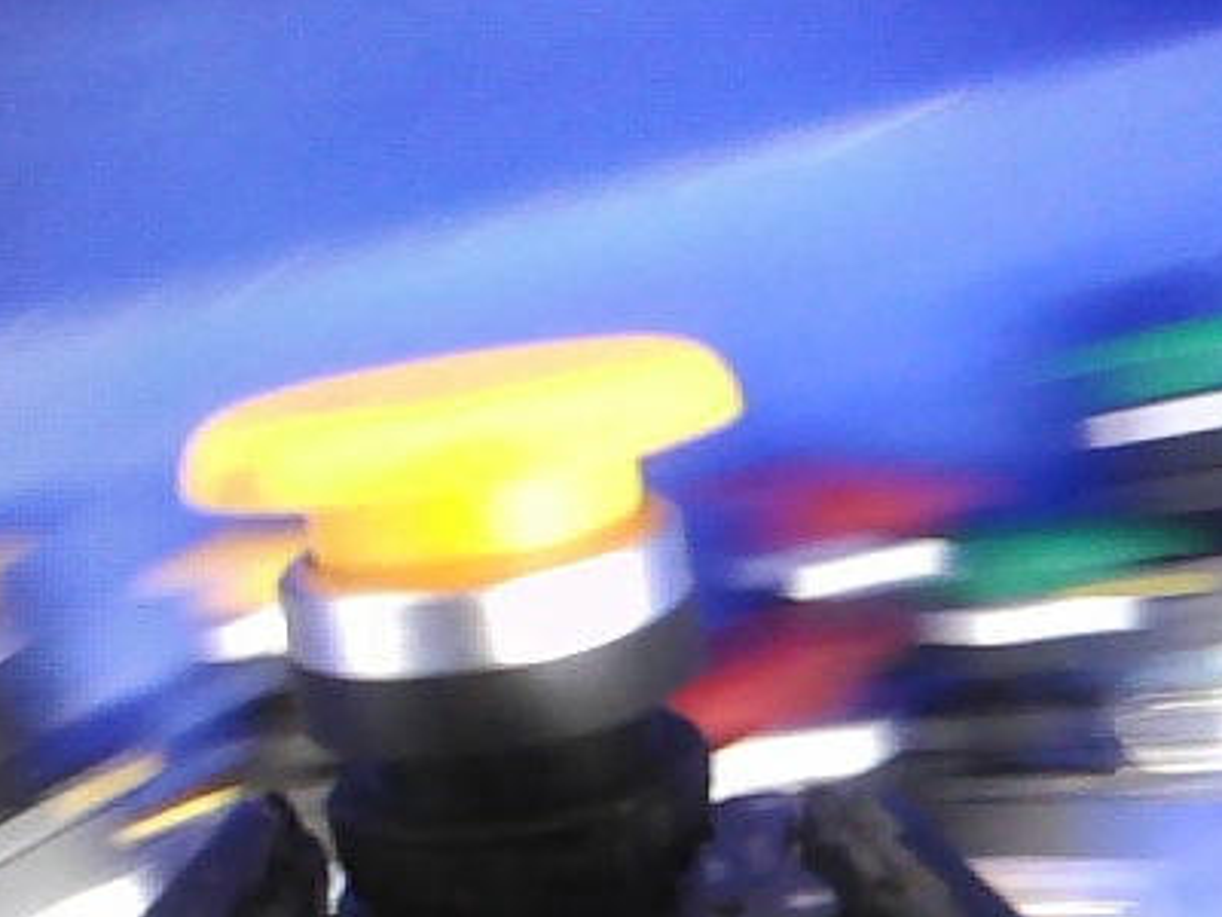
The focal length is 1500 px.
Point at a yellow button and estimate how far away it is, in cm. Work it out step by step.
Position in the image: (468, 460)
Endpoints: (186, 498), (699, 437)
Span in the image = sqrt((699 - 186)**2 + (498 - 437)**2) = 517 px
True span ~ 3.7 cm
Distance = focal length * true span / span in the image = 1500 * 3.7 / 517 = 10.7 cm
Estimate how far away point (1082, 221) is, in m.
0.252
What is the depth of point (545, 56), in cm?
23.2
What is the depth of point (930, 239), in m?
0.250
